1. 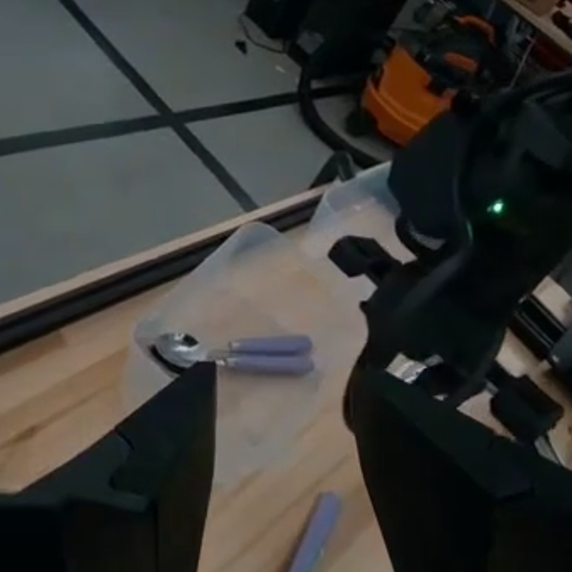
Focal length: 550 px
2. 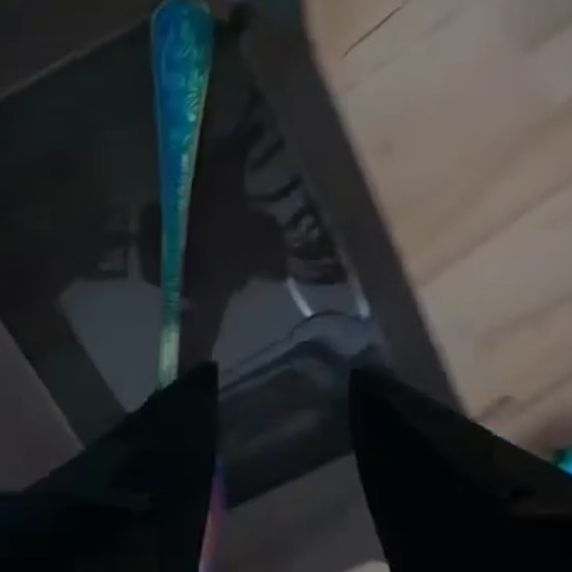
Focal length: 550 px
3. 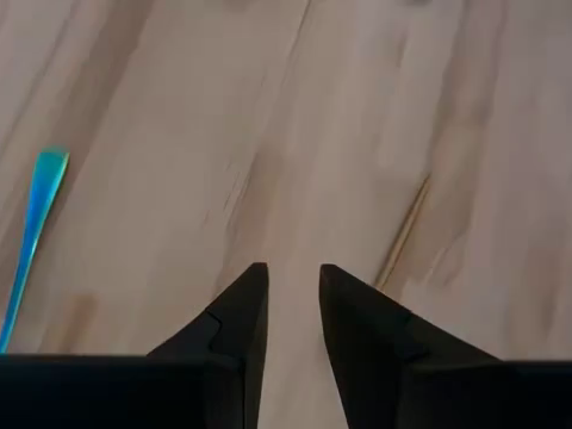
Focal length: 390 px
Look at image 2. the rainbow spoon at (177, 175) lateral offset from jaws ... left by 1.3 inches
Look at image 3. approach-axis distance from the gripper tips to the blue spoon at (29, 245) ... 4.9 inches
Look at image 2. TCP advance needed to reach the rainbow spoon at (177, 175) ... 3.6 inches
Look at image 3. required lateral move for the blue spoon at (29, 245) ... left
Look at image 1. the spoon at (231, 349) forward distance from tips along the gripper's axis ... 13.6 inches
